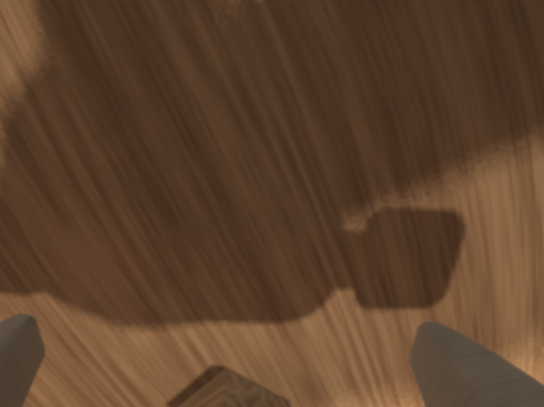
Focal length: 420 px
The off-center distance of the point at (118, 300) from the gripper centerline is 1.4 inches to the left.
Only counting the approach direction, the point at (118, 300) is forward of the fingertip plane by 1.2 inches.
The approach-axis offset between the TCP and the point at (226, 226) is 1.1 inches.
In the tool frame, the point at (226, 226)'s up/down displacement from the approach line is 0.7 inches up.
